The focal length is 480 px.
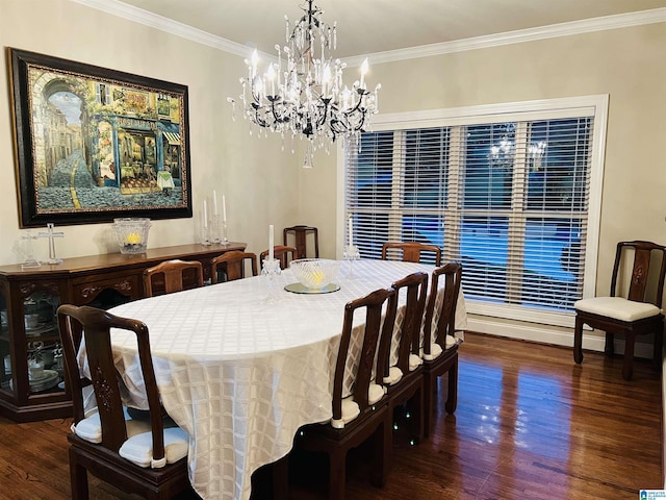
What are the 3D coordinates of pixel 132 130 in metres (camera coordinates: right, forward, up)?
(-1.58, 3.81, 0.94)

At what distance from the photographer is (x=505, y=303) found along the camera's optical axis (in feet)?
15.6

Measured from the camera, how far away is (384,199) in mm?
5371

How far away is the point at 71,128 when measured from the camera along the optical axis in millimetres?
3389

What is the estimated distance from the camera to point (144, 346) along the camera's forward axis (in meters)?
1.59

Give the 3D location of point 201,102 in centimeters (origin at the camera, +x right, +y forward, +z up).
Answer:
(-121, 441, 135)

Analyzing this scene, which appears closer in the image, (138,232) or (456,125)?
(138,232)

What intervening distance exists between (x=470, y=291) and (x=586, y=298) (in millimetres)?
1063

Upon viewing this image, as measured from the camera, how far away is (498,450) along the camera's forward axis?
2.68m

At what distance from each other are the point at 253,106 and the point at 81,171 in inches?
59.1

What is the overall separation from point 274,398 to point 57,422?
2.04 metres

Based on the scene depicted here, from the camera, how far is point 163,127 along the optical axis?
4062 mm

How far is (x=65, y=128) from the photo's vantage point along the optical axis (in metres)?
3.35

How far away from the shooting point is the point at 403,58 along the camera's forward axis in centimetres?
498

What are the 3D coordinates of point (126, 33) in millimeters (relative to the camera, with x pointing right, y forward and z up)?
(-1604, 3740, 1676)

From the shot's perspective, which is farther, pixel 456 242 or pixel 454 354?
pixel 456 242

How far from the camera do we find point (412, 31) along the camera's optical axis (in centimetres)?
433

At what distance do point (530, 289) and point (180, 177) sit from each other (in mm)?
3410

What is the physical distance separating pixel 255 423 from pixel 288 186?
4.13m

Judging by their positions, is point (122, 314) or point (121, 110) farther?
point (121, 110)

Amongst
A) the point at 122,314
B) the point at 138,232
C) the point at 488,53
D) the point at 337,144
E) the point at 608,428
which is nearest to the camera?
the point at 122,314

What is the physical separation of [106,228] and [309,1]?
7.27 feet

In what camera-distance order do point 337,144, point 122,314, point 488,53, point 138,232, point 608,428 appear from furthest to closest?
point 337,144 → point 488,53 → point 138,232 → point 608,428 → point 122,314
